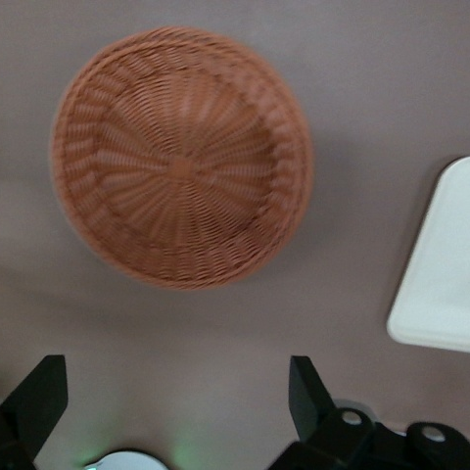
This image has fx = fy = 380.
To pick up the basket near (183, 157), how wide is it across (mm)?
289mm

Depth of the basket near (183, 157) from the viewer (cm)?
46cm

